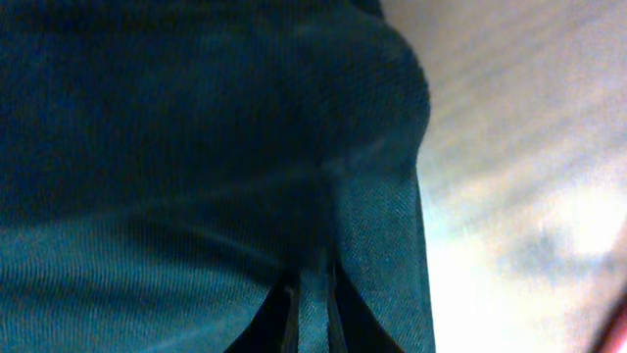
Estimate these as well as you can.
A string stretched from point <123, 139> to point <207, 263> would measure 40 mm.
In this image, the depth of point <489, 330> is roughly 125 mm.
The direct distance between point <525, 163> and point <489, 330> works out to 75 mm.
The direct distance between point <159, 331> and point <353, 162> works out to 81 mm.
